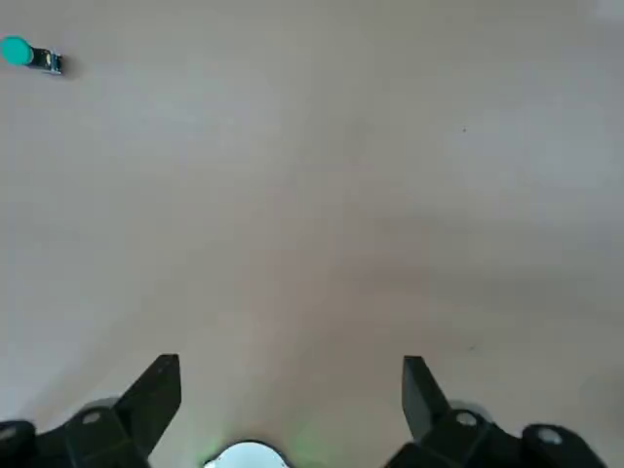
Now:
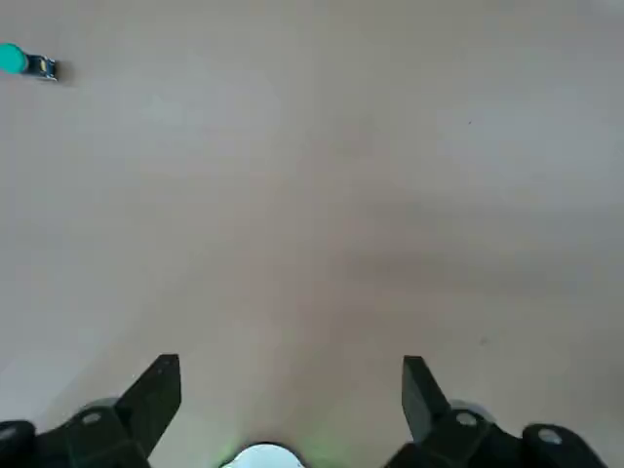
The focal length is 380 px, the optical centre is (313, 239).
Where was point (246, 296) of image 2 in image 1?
[236, 294]
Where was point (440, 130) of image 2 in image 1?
[433, 136]
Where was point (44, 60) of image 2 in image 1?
[49, 54]
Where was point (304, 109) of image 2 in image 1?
[300, 111]
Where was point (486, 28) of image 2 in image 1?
[481, 39]
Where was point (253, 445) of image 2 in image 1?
[238, 443]
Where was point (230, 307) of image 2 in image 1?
[220, 304]
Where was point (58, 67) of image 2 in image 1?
[63, 61]
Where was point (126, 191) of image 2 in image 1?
[123, 185]
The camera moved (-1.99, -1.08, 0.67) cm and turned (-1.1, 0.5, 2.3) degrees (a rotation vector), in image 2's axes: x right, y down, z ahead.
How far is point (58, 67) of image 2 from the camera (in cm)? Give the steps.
In image 1: (63, 61)
Lens distortion: small
Corrected for the turn = (63, 61) rotated by (1.1, -0.5, -2.3) degrees = (49, 61)
Parallax in x = 49 - 58 = -9 px, too small to triangulate
Depth: about 59.0 cm
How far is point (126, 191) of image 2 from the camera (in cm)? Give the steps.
In image 1: (123, 185)
Lens distortion: small
Corrected for the turn = (123, 185) rotated by (1.1, -0.5, -2.3) degrees = (116, 185)
Parallax in x = 116 - 126 = -10 px
Pixels from centre = 116 - 313 = -197 px
Depth = (focal length * move right - pixels from centre * move ahead) / parallax = (380 * (-1.99) - (-197) * 0.67) / (-10) = (-756.2 - (-131.99)) / (-10) = -624.21 / (-10) = 62.4 cm
